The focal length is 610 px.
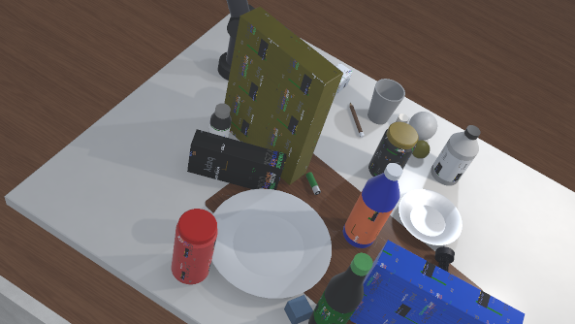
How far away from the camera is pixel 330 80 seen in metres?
1.053

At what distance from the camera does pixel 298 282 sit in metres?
1.113

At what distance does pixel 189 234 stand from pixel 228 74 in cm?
53.2

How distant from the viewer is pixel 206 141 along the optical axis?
1180mm

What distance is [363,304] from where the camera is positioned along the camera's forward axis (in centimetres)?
104.7

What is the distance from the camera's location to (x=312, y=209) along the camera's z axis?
1215mm

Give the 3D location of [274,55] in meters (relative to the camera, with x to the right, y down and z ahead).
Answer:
(-0.022, -0.190, 1.098)

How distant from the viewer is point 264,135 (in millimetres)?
1241

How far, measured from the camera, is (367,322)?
1.078m

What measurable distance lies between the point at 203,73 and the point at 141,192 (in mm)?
364

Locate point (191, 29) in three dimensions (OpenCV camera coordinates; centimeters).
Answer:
(-42.8, -59.1, 276.3)

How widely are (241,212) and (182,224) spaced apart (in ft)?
0.727

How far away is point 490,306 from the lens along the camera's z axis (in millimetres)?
950

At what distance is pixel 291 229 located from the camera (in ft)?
3.918

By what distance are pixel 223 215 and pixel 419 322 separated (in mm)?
413

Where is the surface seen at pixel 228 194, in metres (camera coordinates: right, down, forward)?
(-0.118, 0.065, 1.221)
